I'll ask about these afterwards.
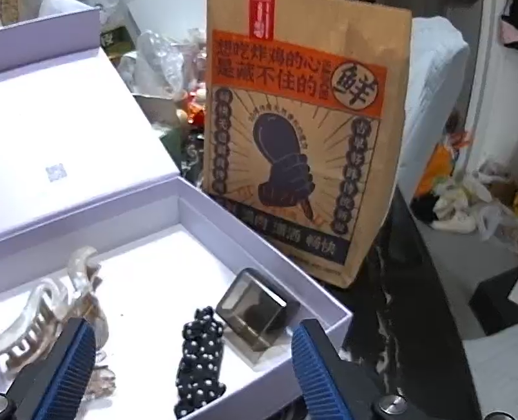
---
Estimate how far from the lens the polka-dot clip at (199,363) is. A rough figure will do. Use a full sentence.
Judging by eye, the polka-dot clip at (199,363) is 9 in from the camera.
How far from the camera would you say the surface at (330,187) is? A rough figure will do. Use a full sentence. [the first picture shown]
The surface at (330,187) appears at a camera distance of 12 in.
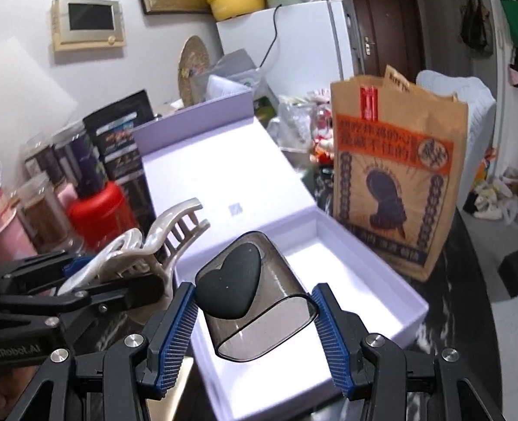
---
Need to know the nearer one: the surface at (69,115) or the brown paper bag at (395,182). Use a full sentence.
Looking at the surface at (69,115) and the brown paper bag at (395,182), the camera sits closer to the brown paper bag at (395,182).
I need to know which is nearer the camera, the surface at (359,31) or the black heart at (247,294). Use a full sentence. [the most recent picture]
Of the surface at (359,31) and the black heart at (247,294), the shallower in depth is the black heart at (247,294).
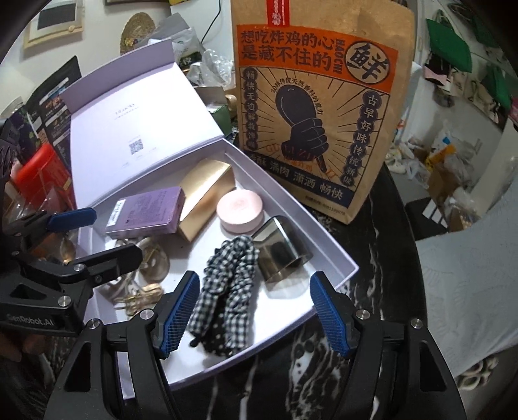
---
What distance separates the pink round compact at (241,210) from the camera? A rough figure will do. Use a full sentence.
The pink round compact at (241,210) lies at roughly 8 in from the camera.
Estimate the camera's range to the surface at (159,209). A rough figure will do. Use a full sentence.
From the viewpoint of this photo, the surface at (159,209) is 7 in away.
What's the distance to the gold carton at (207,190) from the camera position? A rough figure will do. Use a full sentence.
Judging by eye, the gold carton at (207,190) is 8 in from the camera.
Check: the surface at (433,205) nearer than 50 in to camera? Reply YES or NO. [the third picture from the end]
NO
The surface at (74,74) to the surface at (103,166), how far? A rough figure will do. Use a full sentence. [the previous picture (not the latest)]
The distance from the surface at (74,74) to the surface at (103,166) is 11 in.
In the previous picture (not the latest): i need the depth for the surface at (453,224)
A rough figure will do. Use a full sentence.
The photo places the surface at (453,224) at a depth of 14 in.
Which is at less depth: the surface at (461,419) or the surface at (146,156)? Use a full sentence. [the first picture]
From the camera's viewpoint, the closer of the surface at (461,419) and the surface at (146,156) is the surface at (461,419).
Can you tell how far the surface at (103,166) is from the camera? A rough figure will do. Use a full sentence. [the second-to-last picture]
The depth of the surface at (103,166) is 17 in.
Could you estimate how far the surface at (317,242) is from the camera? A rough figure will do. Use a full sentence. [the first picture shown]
The depth at the surface at (317,242) is 13 in.
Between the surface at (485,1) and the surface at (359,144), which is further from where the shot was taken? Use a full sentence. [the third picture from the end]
Of the surface at (359,144) and the surface at (485,1), the more remote from the camera is the surface at (485,1).
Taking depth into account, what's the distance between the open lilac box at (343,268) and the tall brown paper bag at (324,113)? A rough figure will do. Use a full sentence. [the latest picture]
The straight-line distance between the open lilac box at (343,268) and the tall brown paper bag at (324,113) is 5 in.
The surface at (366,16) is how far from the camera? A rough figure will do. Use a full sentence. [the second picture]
The range from the camera to the surface at (366,16) is 104 in.
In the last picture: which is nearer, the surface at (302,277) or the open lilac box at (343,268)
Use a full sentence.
Comparing the surface at (302,277) and the open lilac box at (343,268), the smaller distance from the camera belongs to the open lilac box at (343,268).
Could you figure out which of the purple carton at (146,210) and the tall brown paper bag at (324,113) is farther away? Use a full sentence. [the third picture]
Seen from the camera, of the purple carton at (146,210) and the tall brown paper bag at (324,113) the further one is the purple carton.
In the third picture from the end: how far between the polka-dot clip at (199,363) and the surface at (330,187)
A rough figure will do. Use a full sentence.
The 3D distance between the polka-dot clip at (199,363) and the surface at (330,187) comes to 6 in.
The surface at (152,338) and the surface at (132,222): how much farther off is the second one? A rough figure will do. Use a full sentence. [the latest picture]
The depth gap between the surface at (152,338) and the farther surface at (132,222) is 4 in.
